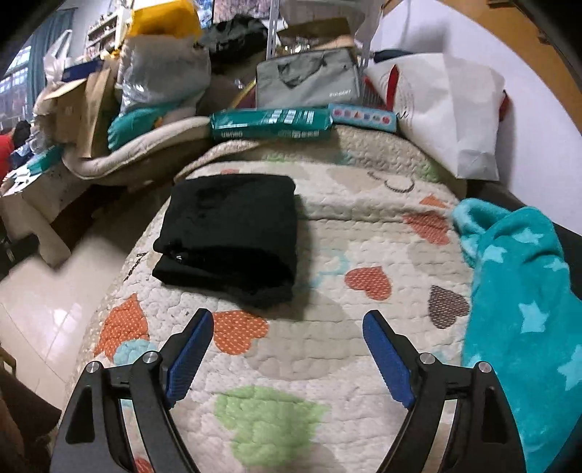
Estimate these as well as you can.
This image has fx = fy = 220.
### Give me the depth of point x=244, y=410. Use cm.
It's about 16.0 centimeters away.

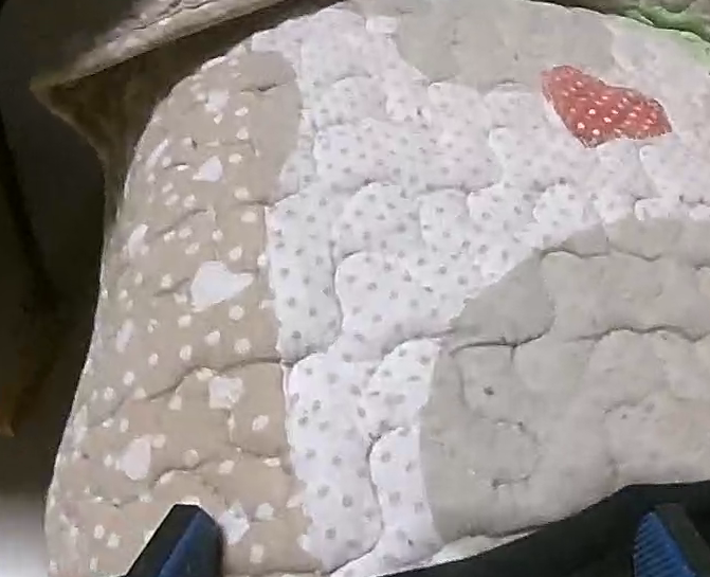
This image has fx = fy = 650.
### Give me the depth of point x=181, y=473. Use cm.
It's about 12.5 centimeters away.

